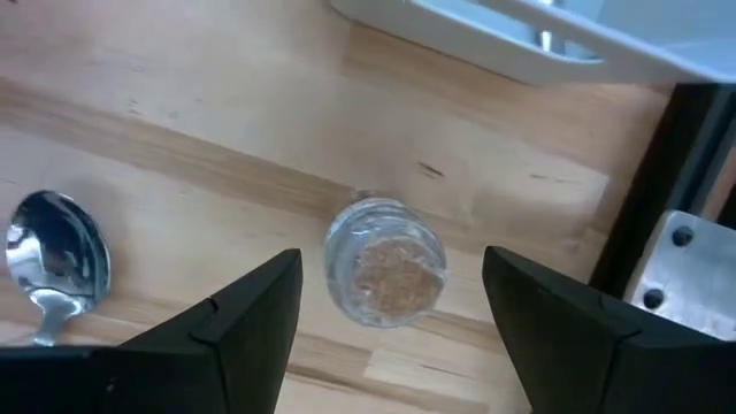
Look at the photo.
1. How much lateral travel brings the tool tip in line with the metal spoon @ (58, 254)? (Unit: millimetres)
128 left
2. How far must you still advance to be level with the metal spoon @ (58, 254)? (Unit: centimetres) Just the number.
2.9
